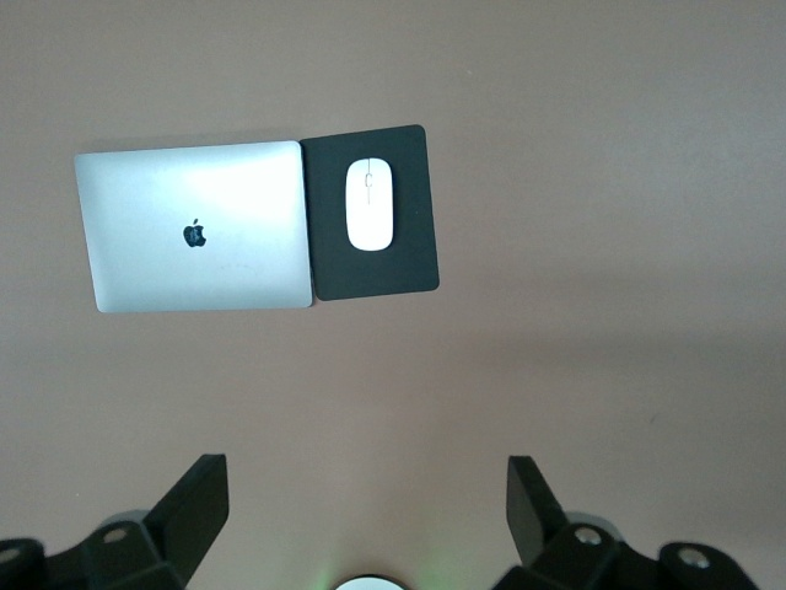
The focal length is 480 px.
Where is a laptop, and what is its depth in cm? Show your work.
Location: (194, 228)
Endpoints: (87, 236), (306, 223)
Apparent size = sqrt((306 - 87)**2 + (236 - 223)**2) = 219 px
True size ~ 30.0 cm
Distance from the camera = focal length * true size / apparent size = 480 * 30.0 / 219 = 65.8 cm
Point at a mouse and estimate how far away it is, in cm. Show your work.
Location: (370, 177)
Endpoints: (369, 157), (369, 251)
Apparent size = 251 - 157 = 94 px
True size ~ 11.6 cm
Distance from the camera = focal length * true size / apparent size = 480 * 11.6 / 94 = 59.2 cm
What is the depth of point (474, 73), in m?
0.571
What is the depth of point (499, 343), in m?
0.628
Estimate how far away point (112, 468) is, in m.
0.698
